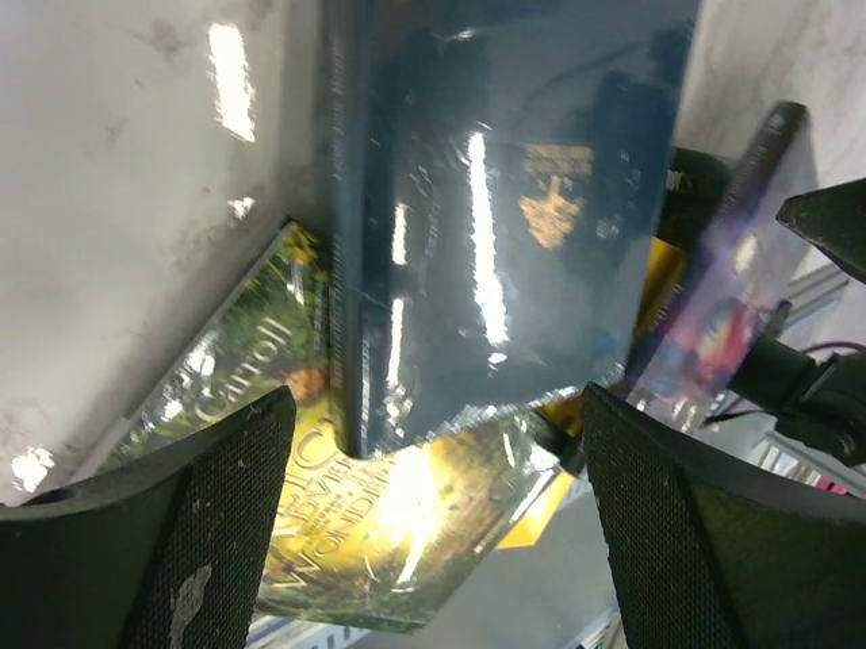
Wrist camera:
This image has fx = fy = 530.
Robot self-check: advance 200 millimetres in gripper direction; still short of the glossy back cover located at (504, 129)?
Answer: No.
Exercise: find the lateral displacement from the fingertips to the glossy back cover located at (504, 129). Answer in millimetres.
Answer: 23 to the right
